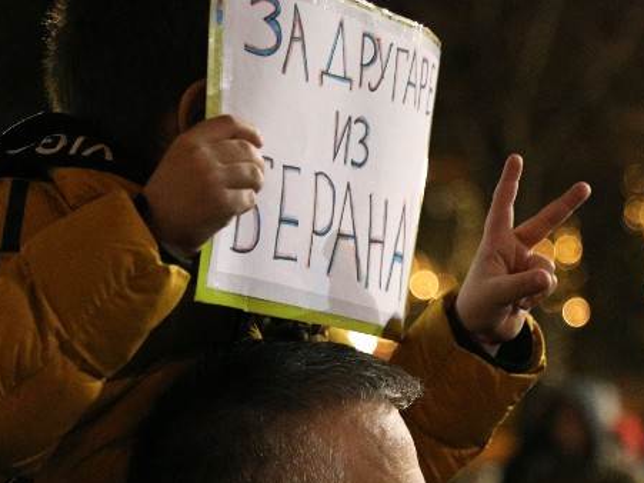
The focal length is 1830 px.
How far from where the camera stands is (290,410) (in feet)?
7.57

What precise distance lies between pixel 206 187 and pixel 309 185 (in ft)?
1.12

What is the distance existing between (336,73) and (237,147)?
0.34 metres

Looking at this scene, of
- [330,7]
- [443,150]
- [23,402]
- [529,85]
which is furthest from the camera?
[443,150]

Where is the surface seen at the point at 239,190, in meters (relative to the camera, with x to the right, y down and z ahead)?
(-0.11, -0.07, 2.43)

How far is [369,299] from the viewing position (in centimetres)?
283

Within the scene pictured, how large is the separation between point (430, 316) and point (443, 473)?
263 mm

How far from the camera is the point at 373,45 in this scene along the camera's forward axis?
111 inches

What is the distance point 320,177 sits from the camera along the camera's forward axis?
8.95 feet

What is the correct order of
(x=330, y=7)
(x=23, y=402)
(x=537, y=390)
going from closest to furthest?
(x=23, y=402) < (x=330, y=7) < (x=537, y=390)

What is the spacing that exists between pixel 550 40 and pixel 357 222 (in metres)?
21.1

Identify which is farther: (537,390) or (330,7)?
(537,390)

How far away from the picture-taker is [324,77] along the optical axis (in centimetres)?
272

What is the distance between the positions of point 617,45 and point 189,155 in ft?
70.9

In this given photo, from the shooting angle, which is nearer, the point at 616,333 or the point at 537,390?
the point at 537,390

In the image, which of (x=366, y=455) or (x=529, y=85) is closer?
(x=366, y=455)

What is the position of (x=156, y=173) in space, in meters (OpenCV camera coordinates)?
(-0.22, -0.09, 2.44)

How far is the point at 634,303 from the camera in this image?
103 feet

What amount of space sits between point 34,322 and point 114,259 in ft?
0.42

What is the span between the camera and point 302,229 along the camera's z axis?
8.87 ft

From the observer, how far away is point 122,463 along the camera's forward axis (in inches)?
99.9

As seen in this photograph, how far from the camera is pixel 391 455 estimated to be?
7.78 ft

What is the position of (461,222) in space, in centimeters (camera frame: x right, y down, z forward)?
(222, -31, 2912)
